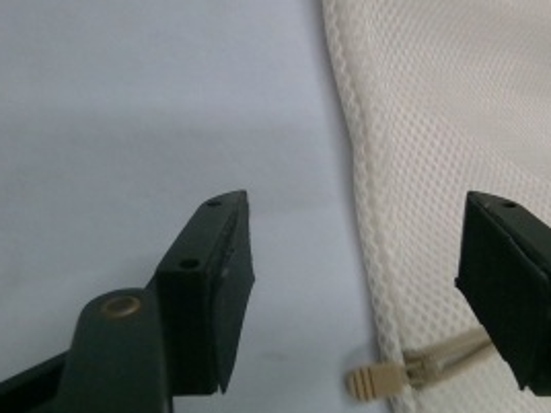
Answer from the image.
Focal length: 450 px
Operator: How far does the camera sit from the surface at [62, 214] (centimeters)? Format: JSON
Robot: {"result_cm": 12}
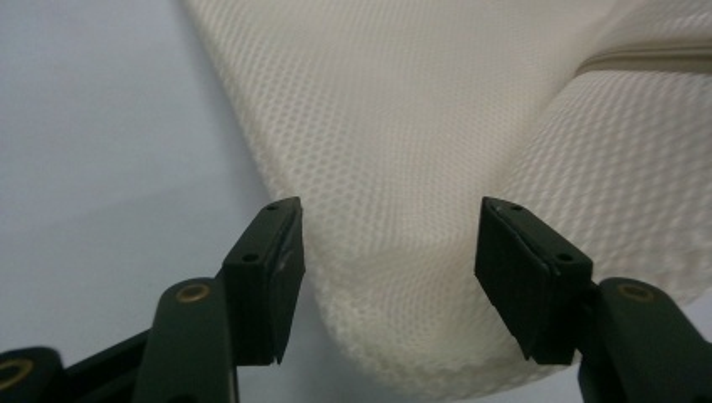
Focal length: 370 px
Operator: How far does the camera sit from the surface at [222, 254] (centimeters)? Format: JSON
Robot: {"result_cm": 14}
